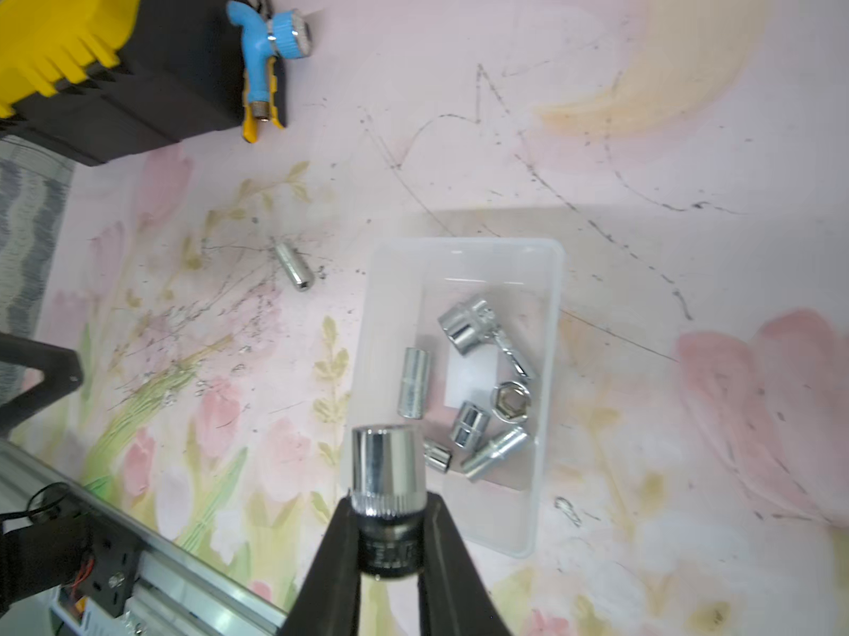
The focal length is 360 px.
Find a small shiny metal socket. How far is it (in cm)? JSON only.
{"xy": [513, 438], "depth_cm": 22.7}
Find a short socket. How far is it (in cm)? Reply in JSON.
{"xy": [439, 456], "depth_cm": 24.6}
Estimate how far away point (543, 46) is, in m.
0.276
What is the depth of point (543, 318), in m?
0.245
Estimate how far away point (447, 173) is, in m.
0.295
